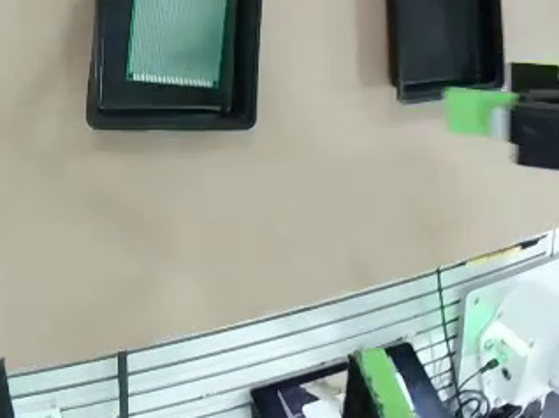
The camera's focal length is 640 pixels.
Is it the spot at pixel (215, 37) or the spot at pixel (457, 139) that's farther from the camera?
spot at pixel (457, 139)
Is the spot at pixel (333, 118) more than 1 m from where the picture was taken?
nope
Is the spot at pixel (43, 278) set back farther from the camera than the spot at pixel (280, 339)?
nope
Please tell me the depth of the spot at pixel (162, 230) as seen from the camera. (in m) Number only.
0.540
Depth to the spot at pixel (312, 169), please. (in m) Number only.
0.584
